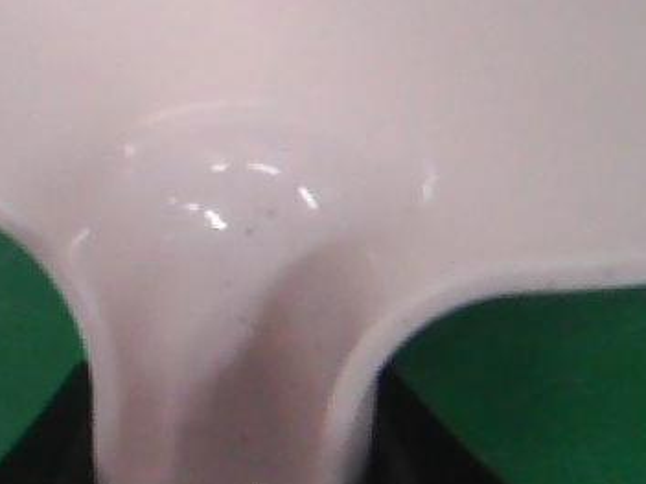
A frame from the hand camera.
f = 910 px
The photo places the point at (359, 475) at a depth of 11.3 centimetres.
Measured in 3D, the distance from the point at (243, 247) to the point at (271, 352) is 1.8 centimetres.
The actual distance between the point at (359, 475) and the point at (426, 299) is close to 2.4 centimetres.
